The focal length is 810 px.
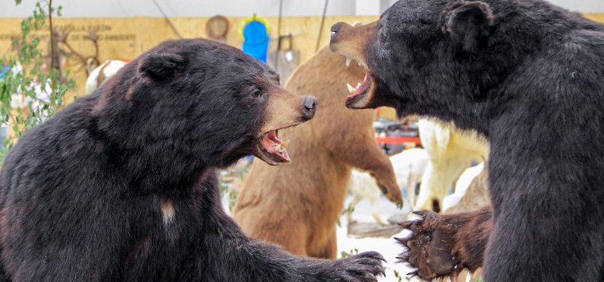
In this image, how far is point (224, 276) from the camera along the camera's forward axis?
233 cm

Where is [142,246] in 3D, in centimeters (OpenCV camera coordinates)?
(-42, 28, 213)

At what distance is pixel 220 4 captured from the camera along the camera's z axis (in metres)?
11.0

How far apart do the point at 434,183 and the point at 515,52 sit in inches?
175

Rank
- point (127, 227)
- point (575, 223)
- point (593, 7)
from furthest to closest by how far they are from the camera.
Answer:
point (593, 7), point (127, 227), point (575, 223)

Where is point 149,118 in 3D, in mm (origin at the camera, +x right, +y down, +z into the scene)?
(-394, -57, 2090)

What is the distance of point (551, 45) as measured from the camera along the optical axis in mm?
1934

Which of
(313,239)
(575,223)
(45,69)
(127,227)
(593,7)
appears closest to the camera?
(575,223)

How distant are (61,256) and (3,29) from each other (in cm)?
938

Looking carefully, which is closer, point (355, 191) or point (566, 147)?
point (566, 147)

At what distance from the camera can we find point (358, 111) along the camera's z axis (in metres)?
4.67

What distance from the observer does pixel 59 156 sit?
2.04 meters

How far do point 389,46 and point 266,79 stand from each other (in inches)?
13.8

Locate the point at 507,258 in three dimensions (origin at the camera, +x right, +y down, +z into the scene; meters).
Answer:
(0.46, 0.26, 1.79)

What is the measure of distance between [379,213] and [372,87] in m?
7.35

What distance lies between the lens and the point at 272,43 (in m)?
10.2

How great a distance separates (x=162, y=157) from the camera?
2091 millimetres

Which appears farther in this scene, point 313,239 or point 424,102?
point 313,239

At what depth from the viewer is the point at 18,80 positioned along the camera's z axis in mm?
4302

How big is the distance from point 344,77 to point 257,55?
5.00 metres

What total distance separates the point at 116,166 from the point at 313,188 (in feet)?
8.27

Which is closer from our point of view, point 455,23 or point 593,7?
point 455,23

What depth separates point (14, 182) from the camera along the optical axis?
6.77 ft
